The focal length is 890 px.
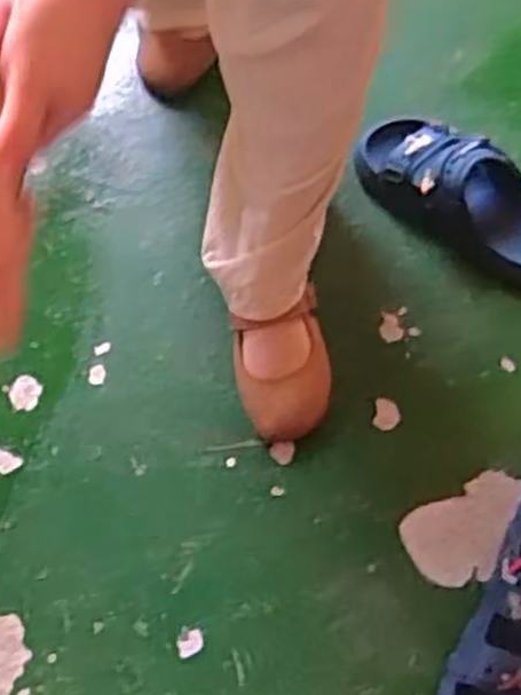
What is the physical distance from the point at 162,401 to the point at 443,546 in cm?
32.0

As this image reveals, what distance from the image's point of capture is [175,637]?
84.3 centimetres

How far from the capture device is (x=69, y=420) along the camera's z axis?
92.6 centimetres

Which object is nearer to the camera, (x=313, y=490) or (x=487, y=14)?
(x=313, y=490)

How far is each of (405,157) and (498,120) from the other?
155 millimetres

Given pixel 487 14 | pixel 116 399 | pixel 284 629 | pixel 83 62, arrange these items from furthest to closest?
pixel 487 14
pixel 116 399
pixel 284 629
pixel 83 62

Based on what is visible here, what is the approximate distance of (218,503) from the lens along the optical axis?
882 mm

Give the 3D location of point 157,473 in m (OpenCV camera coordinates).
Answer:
(-0.103, 0.126, 0.900)

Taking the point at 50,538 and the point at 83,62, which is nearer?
the point at 83,62

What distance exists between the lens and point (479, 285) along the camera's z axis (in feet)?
3.11

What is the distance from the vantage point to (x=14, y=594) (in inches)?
34.11

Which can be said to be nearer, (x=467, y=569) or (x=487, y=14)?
(x=467, y=569)

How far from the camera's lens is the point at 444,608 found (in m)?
0.83

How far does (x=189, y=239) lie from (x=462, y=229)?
11.96 inches

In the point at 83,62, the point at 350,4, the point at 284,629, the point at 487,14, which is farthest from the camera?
the point at 487,14

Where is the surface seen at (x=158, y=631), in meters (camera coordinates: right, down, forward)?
(-0.096, 0.267, 0.845)

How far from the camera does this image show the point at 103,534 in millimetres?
881

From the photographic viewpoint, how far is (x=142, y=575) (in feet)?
2.83

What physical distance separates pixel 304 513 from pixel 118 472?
0.19 m

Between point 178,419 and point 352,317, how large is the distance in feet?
0.69

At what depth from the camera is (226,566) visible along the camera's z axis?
861 mm

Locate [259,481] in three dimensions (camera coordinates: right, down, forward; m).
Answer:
(-0.001, 0.133, 0.888)

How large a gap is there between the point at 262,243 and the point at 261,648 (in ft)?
1.24
